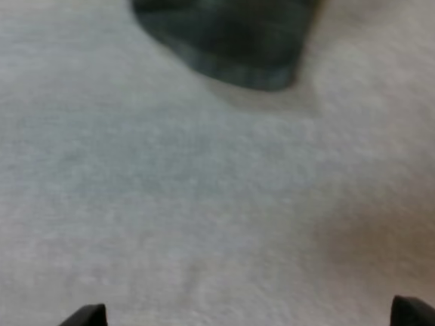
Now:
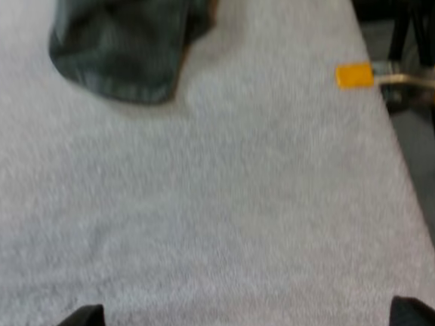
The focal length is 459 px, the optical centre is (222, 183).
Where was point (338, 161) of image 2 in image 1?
out of view
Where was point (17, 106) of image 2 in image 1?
[88, 72]
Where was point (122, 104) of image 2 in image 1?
[223, 83]
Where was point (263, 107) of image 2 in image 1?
[426, 108]
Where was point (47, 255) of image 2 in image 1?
[133, 288]
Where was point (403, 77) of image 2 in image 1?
out of view
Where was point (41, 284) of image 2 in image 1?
[128, 325]
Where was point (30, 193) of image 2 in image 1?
[110, 201]
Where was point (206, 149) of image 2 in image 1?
[337, 167]
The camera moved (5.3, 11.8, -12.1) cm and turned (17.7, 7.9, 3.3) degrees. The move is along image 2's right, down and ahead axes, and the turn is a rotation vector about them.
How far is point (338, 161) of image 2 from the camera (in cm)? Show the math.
Same point in image 1: out of view, so can't triangulate
Depth by eye ≈ 41.5 cm
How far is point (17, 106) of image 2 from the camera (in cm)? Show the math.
Same point in image 1: (88, 72)
Lens distortion: small
With the camera's turn undone = (88, 72) rotated by (-17.7, -7.9, -3.3) degrees = (17, 224)
Shift in y = 224 − 106 = 118 px
Pixels from centre = 224 − 183 = 41 px
Depth = (focal length × move down − pixels from centre × move ahead) ÷ shift = (459 × 11.8 − 41 × (-12.1)) ÷ 118 = (5416.2 − (-496.1)) ÷ 118 = 5912.3 ÷ 118 = 50.1 cm
